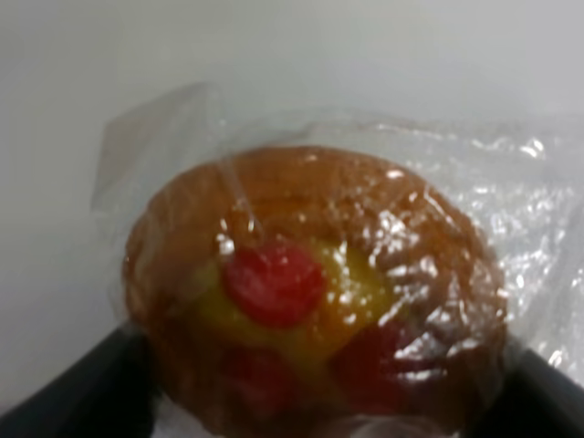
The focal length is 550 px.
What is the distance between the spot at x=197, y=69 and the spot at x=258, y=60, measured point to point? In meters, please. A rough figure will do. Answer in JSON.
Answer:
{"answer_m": 0.02}
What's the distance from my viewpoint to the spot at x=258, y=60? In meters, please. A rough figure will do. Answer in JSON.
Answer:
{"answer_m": 0.16}
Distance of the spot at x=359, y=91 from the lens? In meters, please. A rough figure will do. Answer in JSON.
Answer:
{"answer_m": 0.16}
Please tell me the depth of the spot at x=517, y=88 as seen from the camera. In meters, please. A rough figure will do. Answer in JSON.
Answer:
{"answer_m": 0.16}
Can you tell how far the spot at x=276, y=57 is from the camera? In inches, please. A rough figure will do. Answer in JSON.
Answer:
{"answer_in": 6}
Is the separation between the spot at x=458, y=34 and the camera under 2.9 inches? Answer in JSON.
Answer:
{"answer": false}
